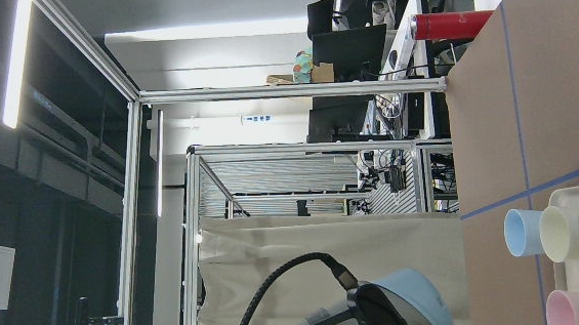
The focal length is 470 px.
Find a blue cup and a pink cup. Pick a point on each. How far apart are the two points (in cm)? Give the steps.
Blue cup: at (521, 221), depth ~ 73.9 cm
Pink cup: at (562, 302), depth ~ 63.8 cm
Gap in the image plane ~ 9.9 cm
Depth gap = 73.9 - 63.8 = 10.1 cm
Distance = sqrt(gap in the image plane**2 + depth gap**2) = sqrt(9.9**2 + 10.1**2) = 14.1 cm
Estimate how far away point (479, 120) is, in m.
1.117
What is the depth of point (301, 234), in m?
1.874
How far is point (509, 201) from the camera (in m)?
0.968
